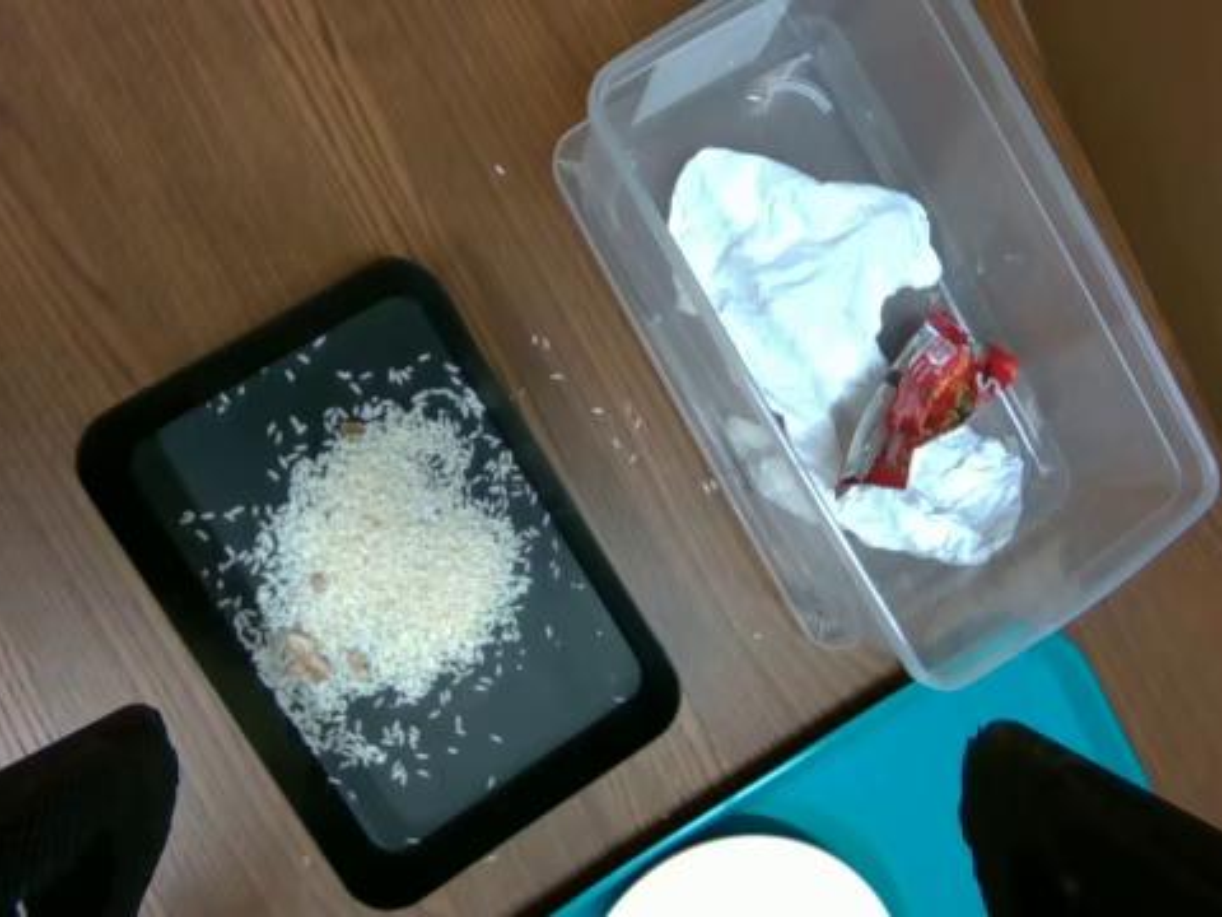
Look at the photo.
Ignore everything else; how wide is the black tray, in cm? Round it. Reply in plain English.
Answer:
I'd say 20cm.
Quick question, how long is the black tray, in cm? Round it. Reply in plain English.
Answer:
close to 29cm
